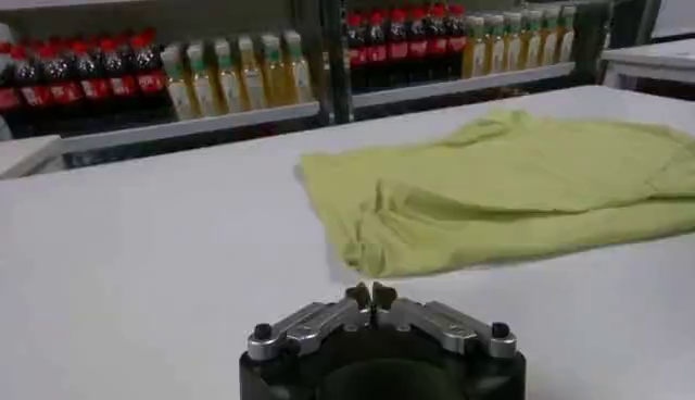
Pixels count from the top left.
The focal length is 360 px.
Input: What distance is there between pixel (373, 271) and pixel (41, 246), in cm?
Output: 35.7 centimetres
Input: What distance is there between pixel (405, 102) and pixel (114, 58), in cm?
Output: 96.9 centimetres
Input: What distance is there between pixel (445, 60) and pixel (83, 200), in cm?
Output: 112.1 centimetres
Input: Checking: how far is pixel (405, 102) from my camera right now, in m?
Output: 1.413 metres
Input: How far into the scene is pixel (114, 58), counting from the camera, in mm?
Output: 959 millimetres
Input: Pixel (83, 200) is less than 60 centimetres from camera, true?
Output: yes
